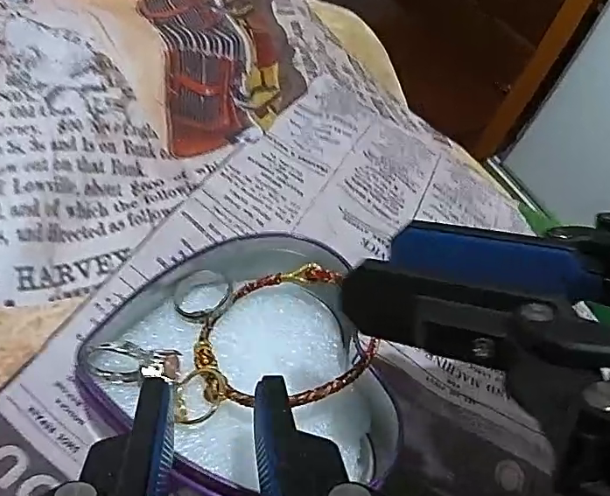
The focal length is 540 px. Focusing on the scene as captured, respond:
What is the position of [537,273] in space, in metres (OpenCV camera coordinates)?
(0.058, 0.006, 0.124)

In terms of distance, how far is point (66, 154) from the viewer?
214mm

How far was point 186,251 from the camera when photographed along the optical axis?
0.218 metres

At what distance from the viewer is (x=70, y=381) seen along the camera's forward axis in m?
0.171

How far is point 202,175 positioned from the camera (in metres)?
0.245

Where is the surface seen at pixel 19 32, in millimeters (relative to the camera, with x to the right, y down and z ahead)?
(-144, -114, 235)

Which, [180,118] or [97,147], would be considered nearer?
[97,147]

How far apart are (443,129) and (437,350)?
150.4 cm

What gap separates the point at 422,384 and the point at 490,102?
172.2cm

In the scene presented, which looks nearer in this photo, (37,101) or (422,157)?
(37,101)

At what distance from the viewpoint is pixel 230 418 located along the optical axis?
5.95 inches

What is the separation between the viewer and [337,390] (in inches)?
6.18

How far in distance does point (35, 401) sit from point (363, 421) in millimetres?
108

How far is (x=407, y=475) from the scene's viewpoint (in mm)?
176

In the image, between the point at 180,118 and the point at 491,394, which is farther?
the point at 180,118

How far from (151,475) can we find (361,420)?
86 mm

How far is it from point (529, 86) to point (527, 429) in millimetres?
1098

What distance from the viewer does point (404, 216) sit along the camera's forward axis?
27.0cm

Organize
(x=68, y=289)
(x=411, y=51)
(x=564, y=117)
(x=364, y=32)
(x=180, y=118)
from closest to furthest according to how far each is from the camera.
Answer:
(x=68, y=289) → (x=180, y=118) → (x=364, y=32) → (x=564, y=117) → (x=411, y=51)

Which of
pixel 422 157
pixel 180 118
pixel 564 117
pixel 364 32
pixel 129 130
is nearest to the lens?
pixel 129 130

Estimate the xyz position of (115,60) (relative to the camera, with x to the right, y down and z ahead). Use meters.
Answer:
(-0.098, -0.101, 0.262)

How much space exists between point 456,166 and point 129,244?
8.27 inches

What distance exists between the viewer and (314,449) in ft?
0.309
